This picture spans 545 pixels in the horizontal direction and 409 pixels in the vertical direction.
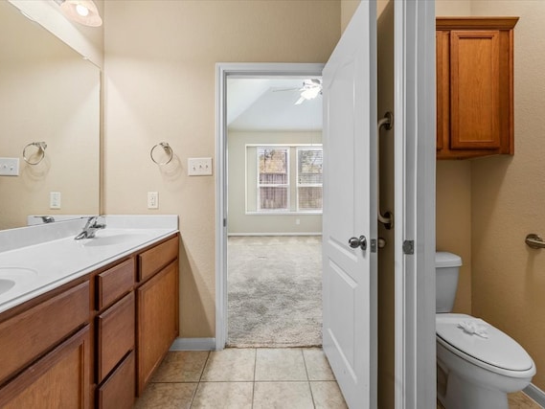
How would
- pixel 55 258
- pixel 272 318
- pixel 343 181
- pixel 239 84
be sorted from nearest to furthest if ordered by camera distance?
pixel 55 258
pixel 343 181
pixel 272 318
pixel 239 84

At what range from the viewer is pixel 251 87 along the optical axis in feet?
14.0

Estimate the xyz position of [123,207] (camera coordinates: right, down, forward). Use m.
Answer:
(-1.10, 0.02, 1.98)

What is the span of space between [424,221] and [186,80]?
182 cm

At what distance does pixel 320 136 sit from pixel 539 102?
17.6 ft

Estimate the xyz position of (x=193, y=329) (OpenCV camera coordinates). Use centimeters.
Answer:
(-58, 91, 198)

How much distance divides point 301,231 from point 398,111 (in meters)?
6.03

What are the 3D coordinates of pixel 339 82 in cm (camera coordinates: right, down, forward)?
(37, -67, 150)

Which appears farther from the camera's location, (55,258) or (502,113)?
(502,113)

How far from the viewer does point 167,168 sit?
1.98 m

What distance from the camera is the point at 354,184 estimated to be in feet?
4.17

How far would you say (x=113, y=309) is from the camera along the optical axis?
1127 mm

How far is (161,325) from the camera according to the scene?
165 centimetres

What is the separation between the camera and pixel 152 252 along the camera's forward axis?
4.98ft

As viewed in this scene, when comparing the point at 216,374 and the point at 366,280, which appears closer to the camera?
the point at 366,280

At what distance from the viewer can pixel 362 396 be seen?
46.3 inches

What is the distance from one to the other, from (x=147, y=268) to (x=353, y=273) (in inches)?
42.4

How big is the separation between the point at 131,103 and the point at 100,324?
156 cm

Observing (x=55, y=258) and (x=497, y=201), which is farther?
(x=497, y=201)

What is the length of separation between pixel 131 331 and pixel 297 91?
14.5 ft

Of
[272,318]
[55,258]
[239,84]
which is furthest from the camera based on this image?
[239,84]

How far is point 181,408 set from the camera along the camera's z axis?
1427 mm

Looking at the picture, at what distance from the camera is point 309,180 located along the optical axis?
6.94 metres
